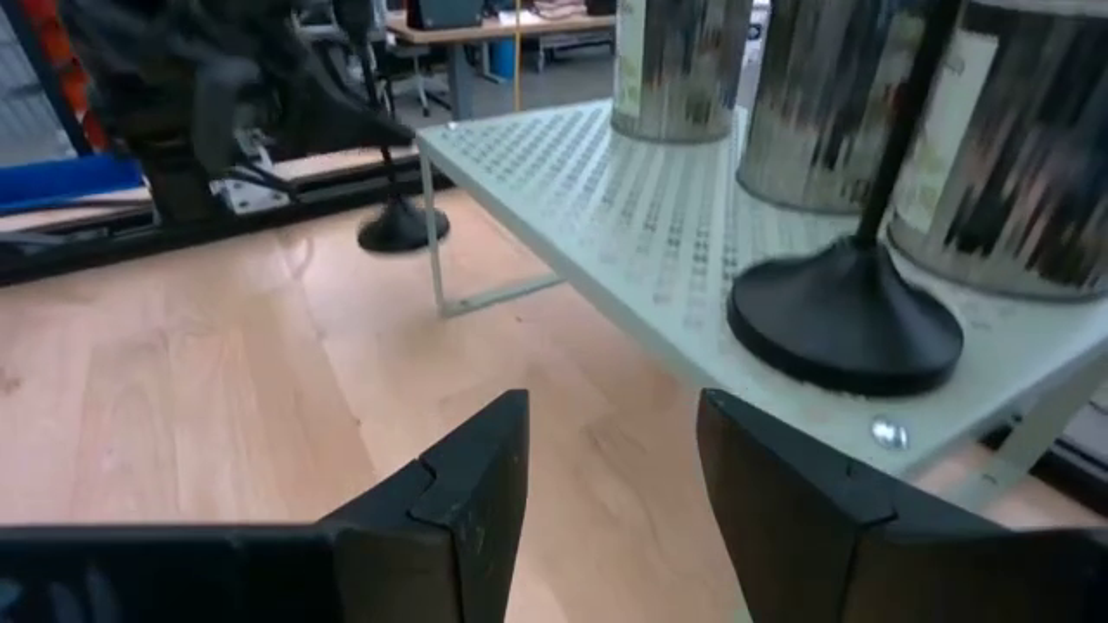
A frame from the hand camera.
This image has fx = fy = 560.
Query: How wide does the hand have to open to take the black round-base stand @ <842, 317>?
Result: 42mm
